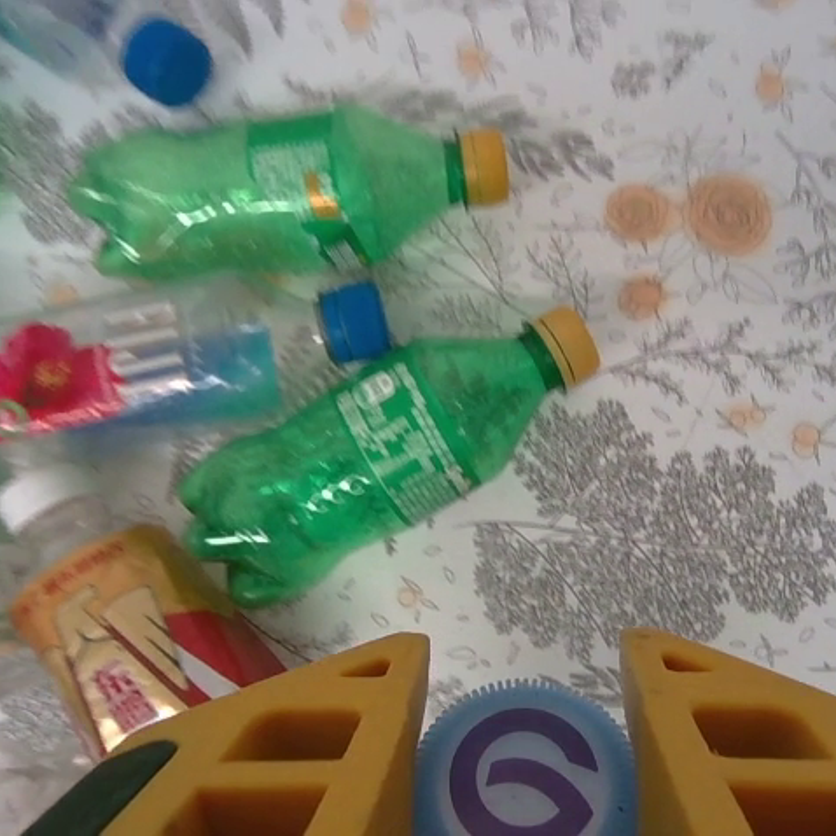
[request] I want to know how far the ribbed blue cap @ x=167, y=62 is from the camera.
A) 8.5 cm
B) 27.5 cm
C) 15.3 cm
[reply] B) 27.5 cm
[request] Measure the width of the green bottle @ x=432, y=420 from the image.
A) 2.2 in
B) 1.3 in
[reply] A) 2.2 in
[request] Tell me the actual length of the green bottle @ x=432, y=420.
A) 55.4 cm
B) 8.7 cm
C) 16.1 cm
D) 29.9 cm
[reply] C) 16.1 cm
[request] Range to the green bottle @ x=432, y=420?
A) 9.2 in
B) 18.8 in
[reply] A) 9.2 in
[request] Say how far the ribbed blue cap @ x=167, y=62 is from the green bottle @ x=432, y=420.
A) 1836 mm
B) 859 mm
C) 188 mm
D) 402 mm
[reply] C) 188 mm
